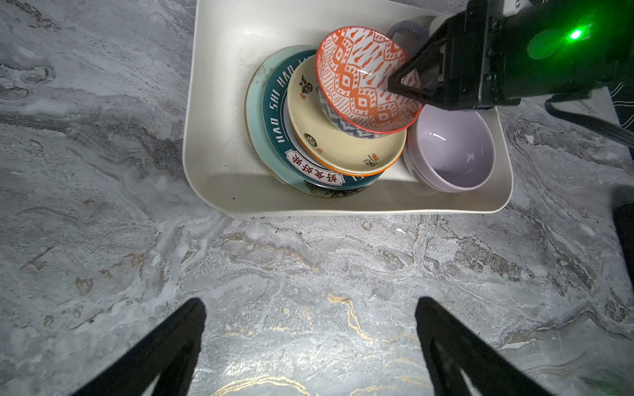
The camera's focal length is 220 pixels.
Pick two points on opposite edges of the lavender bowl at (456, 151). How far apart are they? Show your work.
True span: about 11.3 cm
Opposite edges: (405, 145), (495, 155)
Apparent span = sqrt((495 - 405)^2 + (155 - 145)^2) = 91 px
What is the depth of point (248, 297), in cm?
24.1
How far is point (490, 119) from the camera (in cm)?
28.6
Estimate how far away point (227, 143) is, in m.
0.269
